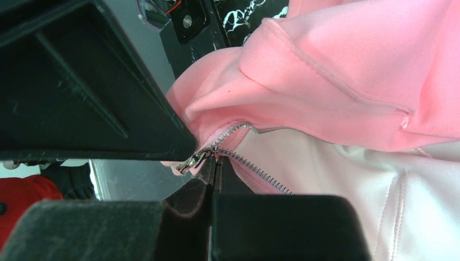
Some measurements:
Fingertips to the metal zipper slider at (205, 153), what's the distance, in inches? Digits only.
0.6
